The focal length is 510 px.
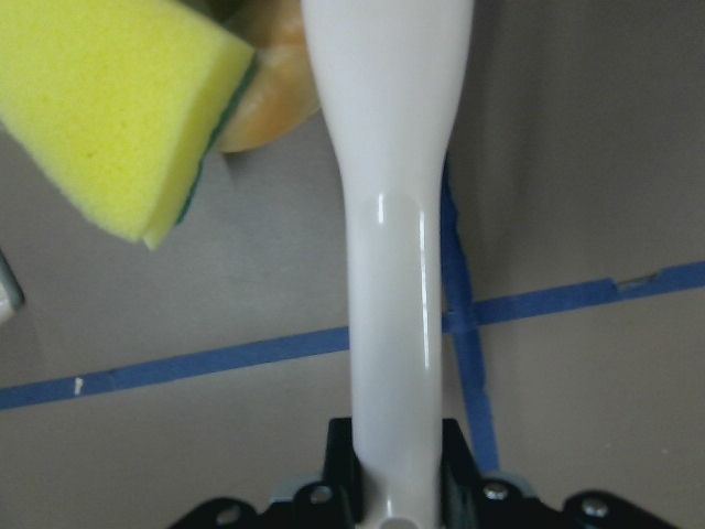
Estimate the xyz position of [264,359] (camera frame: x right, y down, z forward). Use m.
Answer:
(-0.035, 0.037, 0.200)

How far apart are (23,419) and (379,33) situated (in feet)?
0.700

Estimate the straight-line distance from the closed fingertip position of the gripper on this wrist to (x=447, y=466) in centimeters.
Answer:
3.3

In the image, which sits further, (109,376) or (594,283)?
(109,376)

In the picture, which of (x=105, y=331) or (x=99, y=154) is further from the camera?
(x=105, y=331)

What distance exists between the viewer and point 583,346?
0.191m

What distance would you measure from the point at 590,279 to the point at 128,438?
19.6 centimetres

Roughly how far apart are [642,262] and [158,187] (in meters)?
0.160

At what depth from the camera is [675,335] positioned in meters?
0.188

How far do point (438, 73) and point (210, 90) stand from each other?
0.179 feet

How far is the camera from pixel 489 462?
0.695 ft

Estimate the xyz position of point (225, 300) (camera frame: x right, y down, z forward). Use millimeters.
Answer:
(-48, 13, 192)

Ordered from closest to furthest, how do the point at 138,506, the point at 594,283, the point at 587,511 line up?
the point at 587,511 < the point at 594,283 < the point at 138,506

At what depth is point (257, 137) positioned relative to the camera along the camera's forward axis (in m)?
0.141

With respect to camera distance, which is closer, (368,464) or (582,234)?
(368,464)

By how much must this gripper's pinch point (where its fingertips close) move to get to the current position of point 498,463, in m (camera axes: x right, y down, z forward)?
(0.048, 0.024, 0.051)

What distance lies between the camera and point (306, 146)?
0.559ft

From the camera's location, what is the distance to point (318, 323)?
0.193 metres

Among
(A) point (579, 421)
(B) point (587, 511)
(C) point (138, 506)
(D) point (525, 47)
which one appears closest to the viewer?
(B) point (587, 511)

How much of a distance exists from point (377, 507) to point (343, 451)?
17 millimetres

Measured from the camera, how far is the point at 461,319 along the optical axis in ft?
0.622

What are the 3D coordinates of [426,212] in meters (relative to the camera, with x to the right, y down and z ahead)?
(0.017, -0.013, 0.123)

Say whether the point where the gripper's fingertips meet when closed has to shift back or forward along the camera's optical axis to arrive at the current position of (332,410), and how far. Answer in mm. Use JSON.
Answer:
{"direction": "forward", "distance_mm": 46}

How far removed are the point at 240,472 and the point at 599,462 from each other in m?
0.150

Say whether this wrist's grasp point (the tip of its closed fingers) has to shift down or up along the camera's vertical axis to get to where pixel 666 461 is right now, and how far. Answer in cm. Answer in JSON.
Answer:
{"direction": "down", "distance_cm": 2.2}

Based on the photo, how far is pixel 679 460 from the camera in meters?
0.207

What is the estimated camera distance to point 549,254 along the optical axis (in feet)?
0.588
